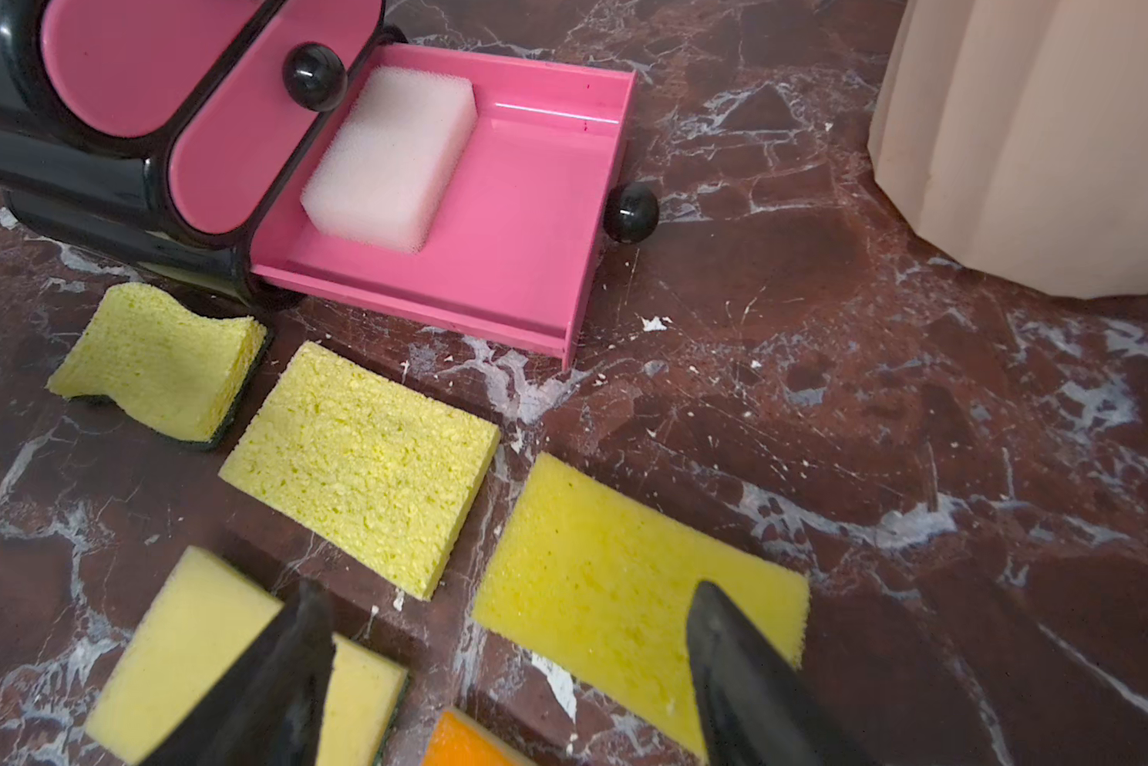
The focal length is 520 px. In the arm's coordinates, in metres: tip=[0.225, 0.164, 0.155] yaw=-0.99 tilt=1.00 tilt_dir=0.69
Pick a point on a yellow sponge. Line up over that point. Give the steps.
Yellow sponge: at (595, 571)
Spot straight below the gripper: (563, 621)
Gap right in the picture ≈ 0.015 m
Gap up in the picture ≈ 0.017 m
Picture right, in the arm's axes = (cos(yaw), sin(yaw)) = (cos(-0.99), sin(-0.99)) = (0.549, -0.836)
Picture up, in the arm's axes = (-sin(yaw), cos(yaw)) = (0.836, 0.549)
Move = gap right · picture right + gap up · picture up = 0.015 · (0.549, -0.836) + 0.017 · (0.836, 0.549) = (0.022, -0.003) m
Goal = tip + move = (0.225, 0.164) + (0.022, -0.003) = (0.247, 0.161) m
Length of the move = √(0.022² + (-0.003)²) = 0.022 m
Already lined up (within 0.02 m)? 0.022 ≥ 0.02, so no
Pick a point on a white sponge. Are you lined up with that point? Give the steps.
White sponge: at (375, 192)
Spot straight below the gripper: (563, 621)
Gap right in the picture ≈ -0.095 m
Gap up in the picture ≈ 0.200 m
Picture right, in the arm's axes = (cos(yaw), sin(yaw)) = (cos(-0.99), sin(-0.99)) = (0.549, -0.836)
Picture up, in the arm's axes = (-sin(yaw), cos(yaw)) = (0.836, 0.549)
Move = gap right · picture right + gap up · picture up = -0.095 · (0.549, -0.836) + 0.200 · (0.836, 0.549) = (0.115, 0.189) m
Goal = tip + move = (0.225, 0.164) + (0.115, 0.189) = (0.340, 0.353) m
Length of the move = √(0.115² + 0.189²) = 0.221 m
Lined up (within 0.02 m)? 0.221 ≥ 0.02, so no
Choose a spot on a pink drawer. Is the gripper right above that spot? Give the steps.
Pink drawer: at (143, 18)
Spot straight below the gripper: (563, 621)
Gap right in the picture ≈ -0.136 m
Gap up in the picture ≈ 0.180 m
Picture right, in the arm's axes = (cos(yaw), sin(yaw)) = (cos(-0.99), sin(-0.99)) = (0.549, -0.836)
Picture up, in the arm's axes = (-sin(yaw), cos(yaw)) = (0.836, 0.549)
Move = gap right · picture right + gap up · picture up = -0.136 · (0.549, -0.836) + 0.180 · (0.836, 0.549) = (0.076, 0.213) m
Goal = tip + move = (0.225, 0.164) + (0.076, 0.213) = (0.301, 0.377) m
Length of the move = √(0.076² + 0.213²) = 0.226 m
Lined up (within 0.02 m)? 0.226 ≥ 0.02, so no
